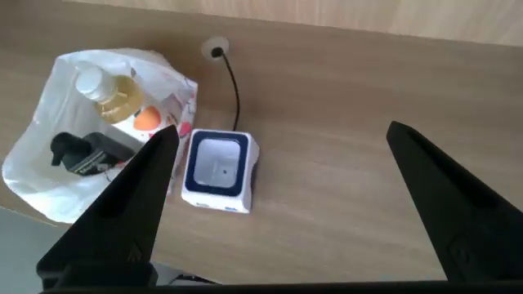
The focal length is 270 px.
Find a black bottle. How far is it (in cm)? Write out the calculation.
Position in the image: (90, 154)
Opposite edges: (92, 133), (92, 174)
Size in pixels = 174 - 133 = 41 px
True size ≈ 6.1 cm
Depth = focal length * true size / size in pixels = 270 * 6.1 / 41 = 40.2 cm
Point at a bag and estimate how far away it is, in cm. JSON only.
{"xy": [59, 192], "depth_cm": 36.4}
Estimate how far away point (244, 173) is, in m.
0.36
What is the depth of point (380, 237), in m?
0.37
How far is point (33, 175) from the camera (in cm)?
40.7
